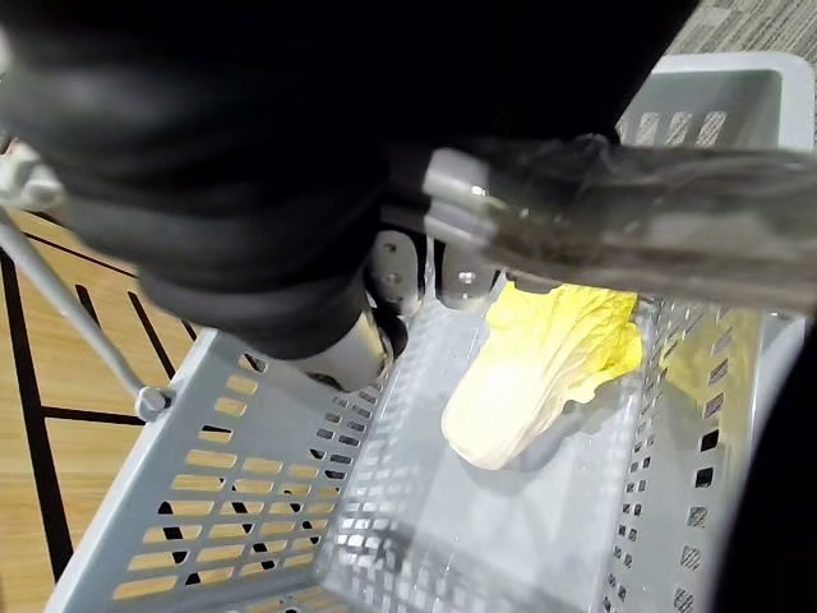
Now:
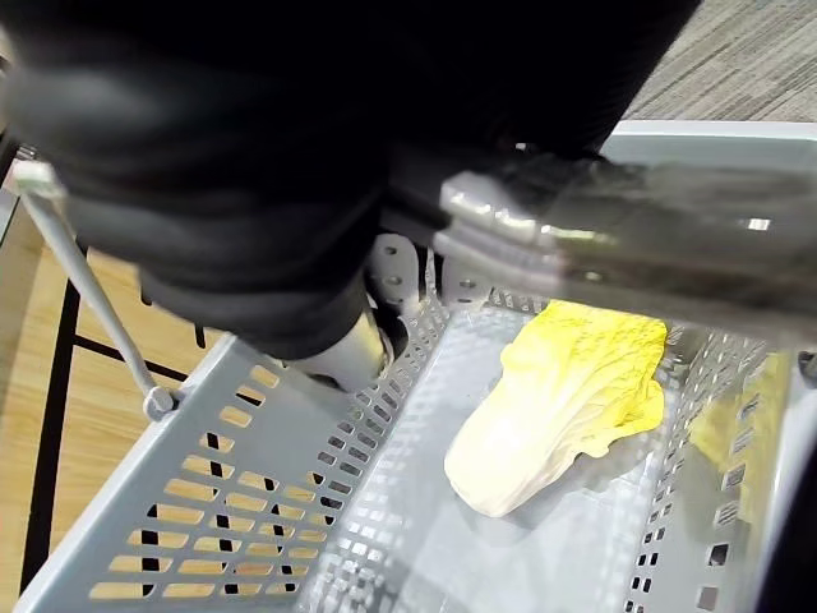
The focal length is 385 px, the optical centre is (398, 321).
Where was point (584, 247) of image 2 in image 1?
moved
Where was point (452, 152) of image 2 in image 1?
moved
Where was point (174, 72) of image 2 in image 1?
on the gripper
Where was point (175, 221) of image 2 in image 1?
on the gripper
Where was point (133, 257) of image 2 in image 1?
on the gripper
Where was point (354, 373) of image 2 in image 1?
on the gripper
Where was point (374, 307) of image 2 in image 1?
on the gripper
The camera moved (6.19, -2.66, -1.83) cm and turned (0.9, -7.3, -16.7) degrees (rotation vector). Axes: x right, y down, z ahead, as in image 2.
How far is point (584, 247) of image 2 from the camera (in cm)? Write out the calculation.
Match in image 1: it moved, so can't triangulate
Depth by eye ~ 5.3 cm
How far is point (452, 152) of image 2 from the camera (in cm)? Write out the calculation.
Match in image 1: it moved, so can't triangulate
Depth by eye ~ 6.1 cm
